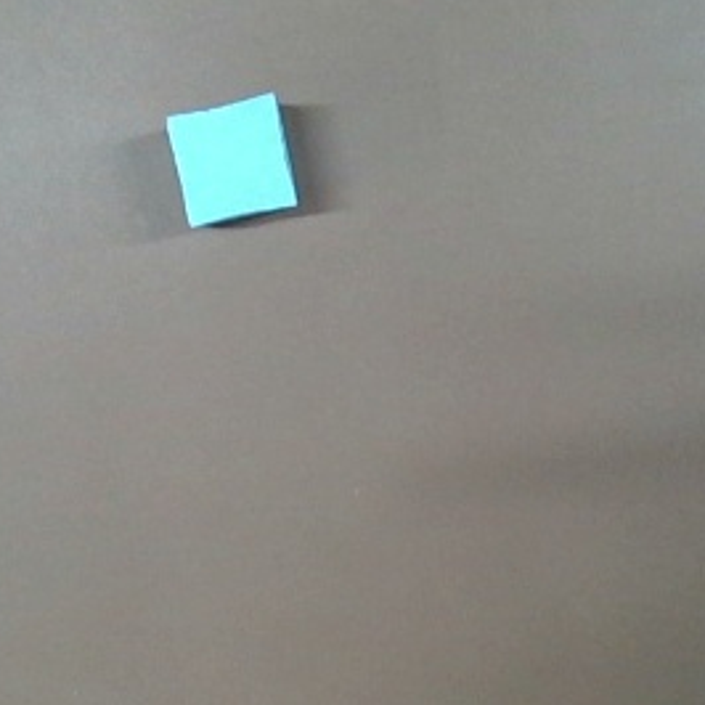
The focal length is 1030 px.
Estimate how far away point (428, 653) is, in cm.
66.8
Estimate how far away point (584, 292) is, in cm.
61.7
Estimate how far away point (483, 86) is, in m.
0.59
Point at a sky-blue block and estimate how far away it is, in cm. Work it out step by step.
Position in the image: (229, 149)
Opposite edges: (220, 106), (244, 215)
Span in the image = sqrt((244 - 220)^2 + (215 - 106)^2) = 112 px
Actual span: about 5.7 cm
Depth = focal length * actual span / span in the image = 1030 * 5.7 / 112 = 52.4 cm
